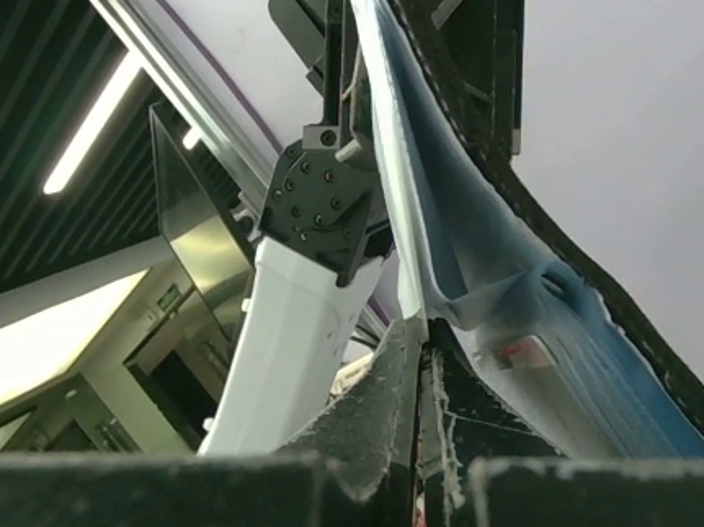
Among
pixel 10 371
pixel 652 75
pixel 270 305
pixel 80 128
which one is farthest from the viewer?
pixel 10 371

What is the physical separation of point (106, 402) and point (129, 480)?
477.2 centimetres

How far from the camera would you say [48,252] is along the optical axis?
4101mm

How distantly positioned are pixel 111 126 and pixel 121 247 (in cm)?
131.4

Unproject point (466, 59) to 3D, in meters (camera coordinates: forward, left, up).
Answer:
(0.239, -0.040, 0.070)

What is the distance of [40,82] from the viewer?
2893 mm

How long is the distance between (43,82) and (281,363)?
2.88m

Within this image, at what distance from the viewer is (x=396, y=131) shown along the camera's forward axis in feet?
0.54

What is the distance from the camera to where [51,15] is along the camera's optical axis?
2.65m

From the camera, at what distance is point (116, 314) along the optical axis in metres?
4.55

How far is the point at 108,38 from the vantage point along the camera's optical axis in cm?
295.3

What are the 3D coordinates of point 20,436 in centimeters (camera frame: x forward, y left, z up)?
(443.9, 195.2, -102.9)

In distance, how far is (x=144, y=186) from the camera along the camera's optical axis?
14.045 ft

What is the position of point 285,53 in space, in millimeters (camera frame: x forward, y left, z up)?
(738, 67, 219)

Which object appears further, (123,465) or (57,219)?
(57,219)

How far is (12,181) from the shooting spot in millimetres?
3324

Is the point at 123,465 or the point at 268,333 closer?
the point at 123,465

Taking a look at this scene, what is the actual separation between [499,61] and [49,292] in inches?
173.71

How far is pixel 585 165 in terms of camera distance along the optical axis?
2.007ft

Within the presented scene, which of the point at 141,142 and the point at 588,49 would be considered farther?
the point at 141,142

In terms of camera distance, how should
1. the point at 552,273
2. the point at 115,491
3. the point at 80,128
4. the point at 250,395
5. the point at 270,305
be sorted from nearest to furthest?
1. the point at 115,491
2. the point at 552,273
3. the point at 270,305
4. the point at 250,395
5. the point at 80,128

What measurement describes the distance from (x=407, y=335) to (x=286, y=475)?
3.81 inches

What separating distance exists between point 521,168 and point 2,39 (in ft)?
8.08
